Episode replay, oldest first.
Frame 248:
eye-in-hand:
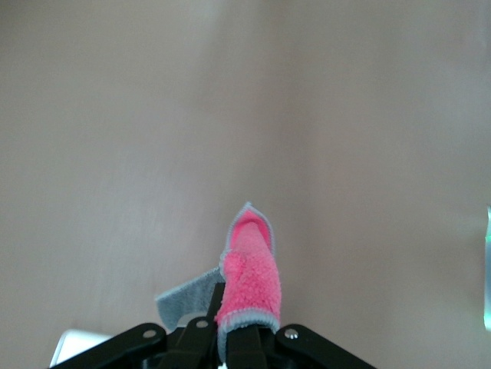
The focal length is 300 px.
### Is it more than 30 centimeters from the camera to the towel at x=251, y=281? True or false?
False.

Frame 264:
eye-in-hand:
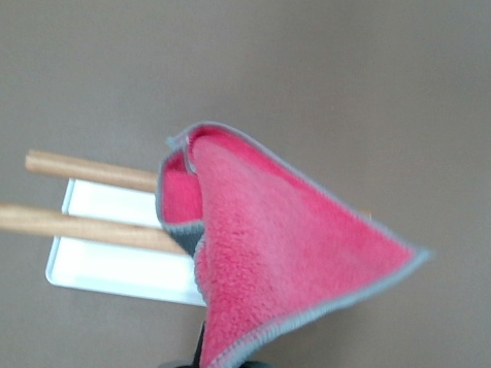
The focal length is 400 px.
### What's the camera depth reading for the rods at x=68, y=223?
Around 22.6 centimeters.

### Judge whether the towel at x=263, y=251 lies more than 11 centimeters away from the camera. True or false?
True.

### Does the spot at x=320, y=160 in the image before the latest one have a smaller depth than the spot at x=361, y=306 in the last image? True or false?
False.

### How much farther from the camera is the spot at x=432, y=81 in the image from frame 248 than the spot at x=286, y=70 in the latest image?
12.7 centimeters.

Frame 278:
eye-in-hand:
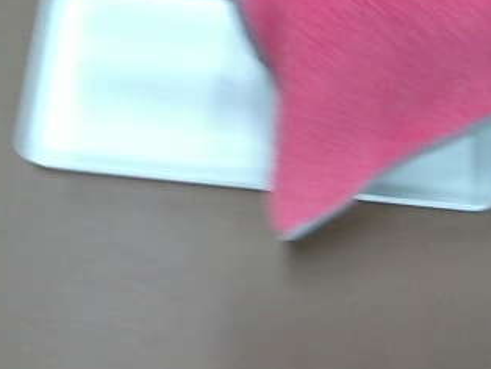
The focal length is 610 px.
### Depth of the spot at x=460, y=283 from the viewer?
Around 29.1 centimeters.

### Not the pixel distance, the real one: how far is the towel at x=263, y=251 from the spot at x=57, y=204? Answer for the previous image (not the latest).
Around 26.1 centimeters.

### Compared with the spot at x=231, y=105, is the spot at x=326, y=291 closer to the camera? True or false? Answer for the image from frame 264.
True.

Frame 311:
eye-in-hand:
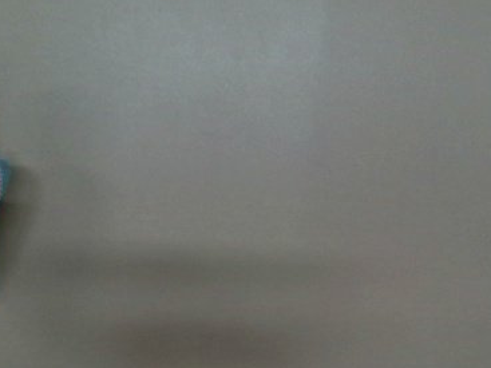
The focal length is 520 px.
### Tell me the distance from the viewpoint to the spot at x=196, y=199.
Around 52.7 centimeters.

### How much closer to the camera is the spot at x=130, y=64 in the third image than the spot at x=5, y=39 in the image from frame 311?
18.5 centimeters.

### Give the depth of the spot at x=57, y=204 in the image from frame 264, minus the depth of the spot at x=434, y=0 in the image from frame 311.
-16.9 centimeters.

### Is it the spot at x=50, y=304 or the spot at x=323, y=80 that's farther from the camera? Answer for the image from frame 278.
The spot at x=50, y=304.

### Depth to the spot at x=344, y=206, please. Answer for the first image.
Around 44.6 centimeters.

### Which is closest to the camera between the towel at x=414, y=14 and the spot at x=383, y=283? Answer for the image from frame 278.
The towel at x=414, y=14.

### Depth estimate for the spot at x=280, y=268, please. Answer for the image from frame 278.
Around 29.1 centimeters.

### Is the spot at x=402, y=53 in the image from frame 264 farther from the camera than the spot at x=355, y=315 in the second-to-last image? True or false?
True.

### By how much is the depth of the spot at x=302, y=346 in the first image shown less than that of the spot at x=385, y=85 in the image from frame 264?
33.8 centimeters.

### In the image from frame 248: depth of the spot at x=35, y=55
Around 41.5 centimeters.

